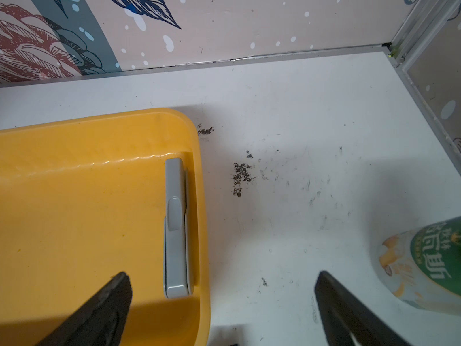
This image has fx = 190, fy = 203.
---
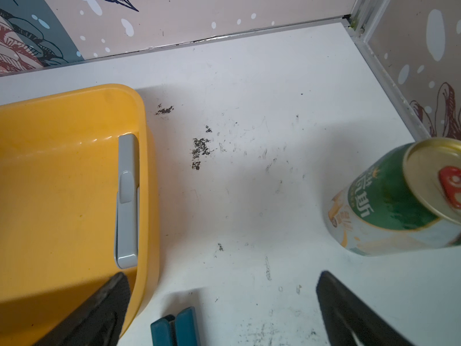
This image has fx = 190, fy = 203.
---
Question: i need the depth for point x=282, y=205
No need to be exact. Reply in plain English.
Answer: Its depth is about 0.23 meters.

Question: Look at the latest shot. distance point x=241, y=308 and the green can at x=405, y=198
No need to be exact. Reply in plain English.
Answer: Somewhere around 0.16 meters.

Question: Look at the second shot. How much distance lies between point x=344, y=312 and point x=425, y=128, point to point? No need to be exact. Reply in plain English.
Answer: It's about 0.37 meters.

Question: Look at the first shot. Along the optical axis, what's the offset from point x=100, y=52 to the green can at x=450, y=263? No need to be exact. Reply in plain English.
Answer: Just about -0.23 meters.

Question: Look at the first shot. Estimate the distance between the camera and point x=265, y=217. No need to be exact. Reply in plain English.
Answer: 0.24 meters from the camera.

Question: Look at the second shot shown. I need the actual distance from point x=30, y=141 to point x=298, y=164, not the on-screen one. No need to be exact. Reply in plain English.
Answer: That's roughly 0.37 meters.

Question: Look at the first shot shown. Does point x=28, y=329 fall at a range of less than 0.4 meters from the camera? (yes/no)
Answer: Yes

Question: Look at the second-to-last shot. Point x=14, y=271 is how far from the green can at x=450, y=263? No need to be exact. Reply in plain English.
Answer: Looks like 0.42 meters.

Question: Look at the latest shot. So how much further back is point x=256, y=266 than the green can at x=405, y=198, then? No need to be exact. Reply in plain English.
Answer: By about 0.09 meters.

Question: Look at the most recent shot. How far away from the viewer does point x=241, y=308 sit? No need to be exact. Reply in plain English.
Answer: 0.19 meters.

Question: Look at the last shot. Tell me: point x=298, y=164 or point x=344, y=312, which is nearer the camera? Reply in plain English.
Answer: Point x=344, y=312 sits closer.

